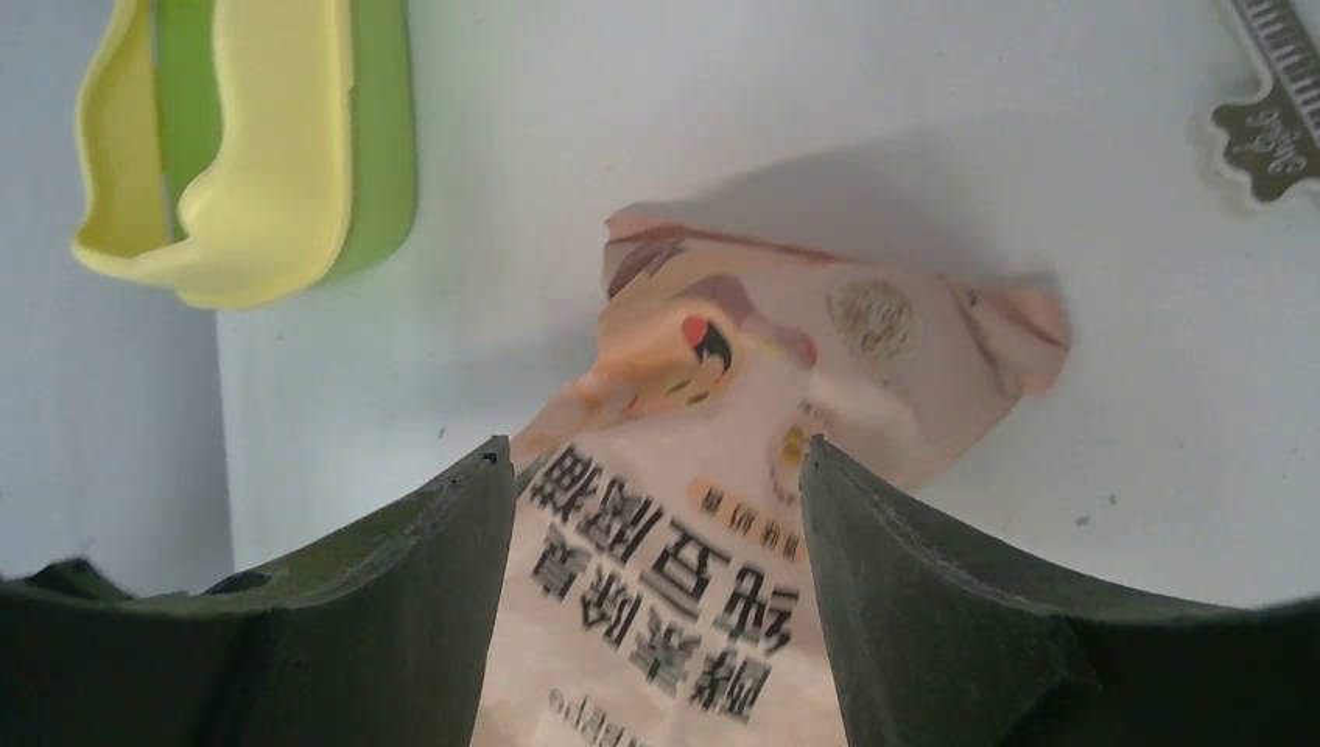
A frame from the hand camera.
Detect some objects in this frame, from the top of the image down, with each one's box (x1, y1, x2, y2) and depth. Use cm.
green plastic container: [156, 0, 417, 285], 49.2 cm
pink plastic bag: [473, 213, 1069, 747], 23.0 cm

